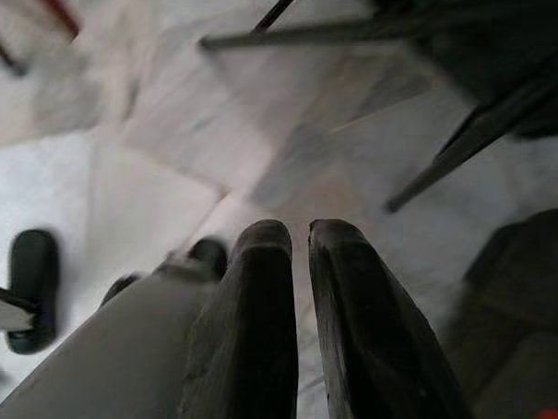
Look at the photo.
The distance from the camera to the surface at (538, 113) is 26 cm.
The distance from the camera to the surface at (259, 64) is 65 cm.
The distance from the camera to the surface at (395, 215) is 69 cm.
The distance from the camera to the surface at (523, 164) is 79 cm.
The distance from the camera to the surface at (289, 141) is 66 cm.
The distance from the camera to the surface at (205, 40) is 61 cm.
